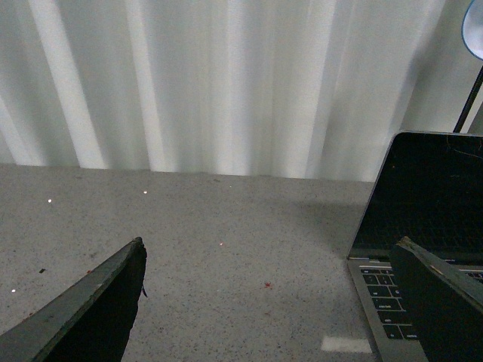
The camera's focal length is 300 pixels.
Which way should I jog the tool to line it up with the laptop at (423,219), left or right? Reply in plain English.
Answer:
In the photo, the laptop at (423,219) is found to the right of the gripper.
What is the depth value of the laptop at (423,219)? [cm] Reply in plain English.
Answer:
In this image, the depth of the laptop at (423,219) is roughly 38.4 centimeters.
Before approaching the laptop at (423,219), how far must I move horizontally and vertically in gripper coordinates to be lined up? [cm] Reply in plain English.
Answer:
In gripper coordinates, pointing the fingers straight at the laptop at (423,219) calls for a shift of 22.6 centimeters right and 16.0 centimeters down.
